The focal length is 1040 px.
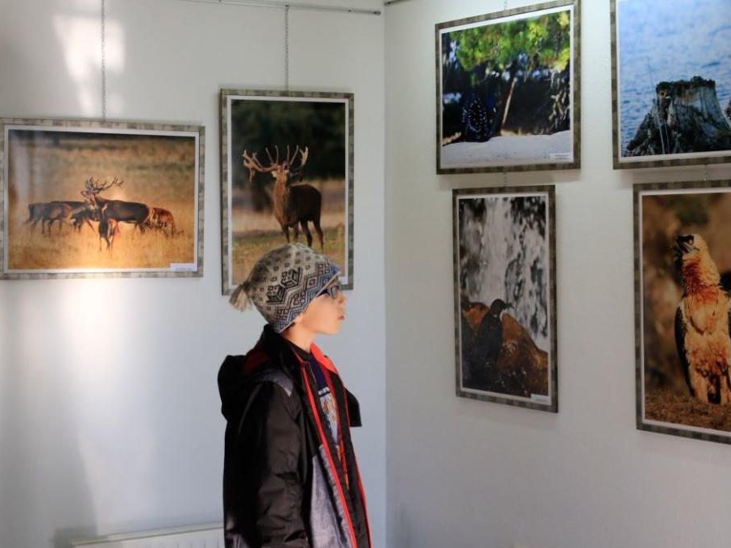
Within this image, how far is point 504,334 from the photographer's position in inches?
170

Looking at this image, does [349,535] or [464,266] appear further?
[464,266]

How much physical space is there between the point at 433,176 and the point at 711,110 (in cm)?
141

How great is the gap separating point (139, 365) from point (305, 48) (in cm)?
162

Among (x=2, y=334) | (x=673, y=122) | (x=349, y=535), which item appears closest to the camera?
(x=349, y=535)

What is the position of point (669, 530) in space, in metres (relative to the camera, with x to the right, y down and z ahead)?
(1.09, 0.92, 3.77)

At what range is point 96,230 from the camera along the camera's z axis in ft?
14.6

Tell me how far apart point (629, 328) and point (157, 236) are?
2.03 metres

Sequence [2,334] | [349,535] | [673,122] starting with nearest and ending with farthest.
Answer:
[349,535], [673,122], [2,334]

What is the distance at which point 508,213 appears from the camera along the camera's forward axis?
4.28 meters

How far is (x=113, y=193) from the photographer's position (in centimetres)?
446

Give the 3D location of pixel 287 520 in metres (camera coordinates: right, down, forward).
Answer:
(-0.21, 0.66, 2.78)

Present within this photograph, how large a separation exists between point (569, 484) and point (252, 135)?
2030 millimetres

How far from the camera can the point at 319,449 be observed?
9.63 feet

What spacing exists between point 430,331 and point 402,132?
3.02 feet

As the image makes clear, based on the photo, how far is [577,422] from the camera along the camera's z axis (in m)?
4.09

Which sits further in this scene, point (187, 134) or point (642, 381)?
point (187, 134)

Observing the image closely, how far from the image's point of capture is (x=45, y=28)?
14.2 ft

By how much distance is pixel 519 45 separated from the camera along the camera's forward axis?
4.18 metres

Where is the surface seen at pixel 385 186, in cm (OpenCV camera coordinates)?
(9, -41, 492)

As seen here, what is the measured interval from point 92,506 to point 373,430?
1324mm

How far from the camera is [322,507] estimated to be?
2.91 meters

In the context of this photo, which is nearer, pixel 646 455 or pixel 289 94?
pixel 646 455
